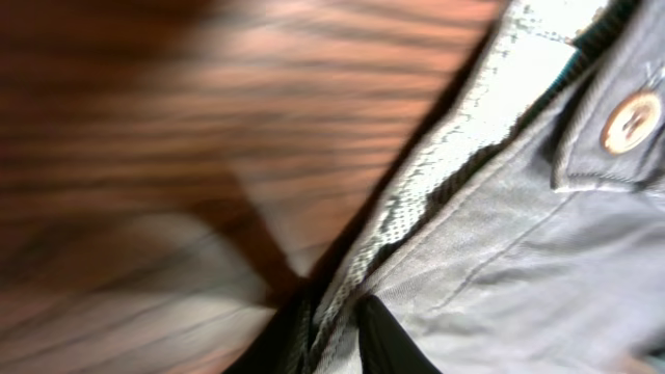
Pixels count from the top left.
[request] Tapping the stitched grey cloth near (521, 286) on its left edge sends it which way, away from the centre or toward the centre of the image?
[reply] Away from the centre.
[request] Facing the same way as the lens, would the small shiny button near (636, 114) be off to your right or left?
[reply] Right.
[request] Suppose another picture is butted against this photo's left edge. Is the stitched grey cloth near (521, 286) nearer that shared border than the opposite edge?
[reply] No.
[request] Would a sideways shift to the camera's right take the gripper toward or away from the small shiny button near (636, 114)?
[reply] Toward.
